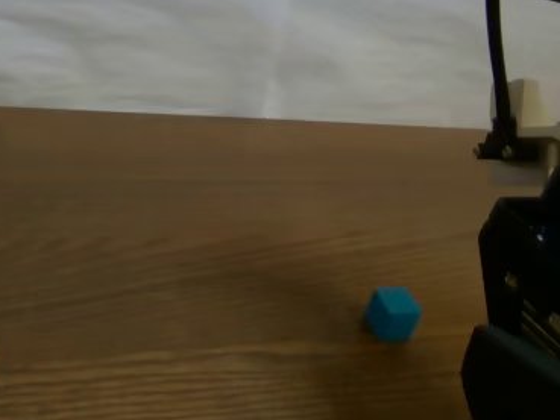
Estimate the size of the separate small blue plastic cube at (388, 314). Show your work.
Physical size: about 3.9 cm
Edges: (364, 314), (421, 314)
Size in the image = 421 - 364 = 57 px
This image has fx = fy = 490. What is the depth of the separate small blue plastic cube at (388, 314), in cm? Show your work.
Distance = focal length * physical size / size in the image = 490 * 3.9 / 57 = 33.5 cm
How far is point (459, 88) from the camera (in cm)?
74.3
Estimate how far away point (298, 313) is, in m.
0.368
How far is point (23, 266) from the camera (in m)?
0.366
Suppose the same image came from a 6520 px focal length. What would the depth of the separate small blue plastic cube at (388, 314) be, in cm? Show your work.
Distance = focal length * physical size / size in the image = 6520 * 3.9 / 57 = 446.1 cm
